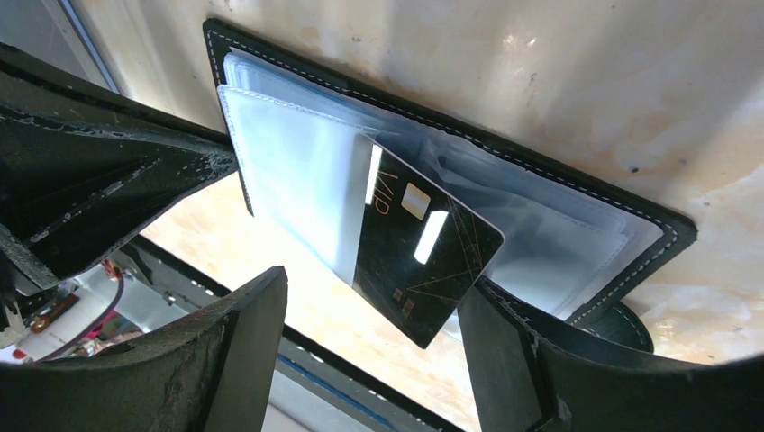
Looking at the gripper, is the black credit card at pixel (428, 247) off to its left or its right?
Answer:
Right
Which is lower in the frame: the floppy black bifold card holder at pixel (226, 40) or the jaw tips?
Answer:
The jaw tips
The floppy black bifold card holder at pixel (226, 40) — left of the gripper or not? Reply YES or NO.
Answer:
YES
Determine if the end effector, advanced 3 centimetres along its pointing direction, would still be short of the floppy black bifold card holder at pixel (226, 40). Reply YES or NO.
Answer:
YES
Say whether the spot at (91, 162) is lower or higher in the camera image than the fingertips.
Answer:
Higher
